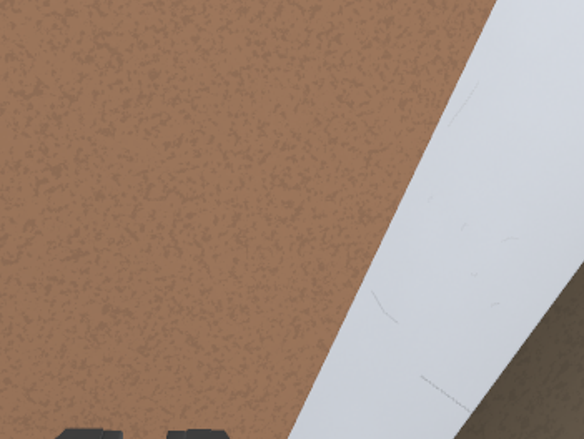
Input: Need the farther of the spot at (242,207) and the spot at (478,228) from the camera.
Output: spot at (478,228)
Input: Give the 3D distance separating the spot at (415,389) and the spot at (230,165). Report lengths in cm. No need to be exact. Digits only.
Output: 8
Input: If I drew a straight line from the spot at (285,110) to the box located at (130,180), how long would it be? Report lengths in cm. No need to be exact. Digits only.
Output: 3
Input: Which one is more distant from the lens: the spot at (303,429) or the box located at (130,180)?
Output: spot at (303,429)
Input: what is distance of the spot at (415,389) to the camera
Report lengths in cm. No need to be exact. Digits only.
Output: 23
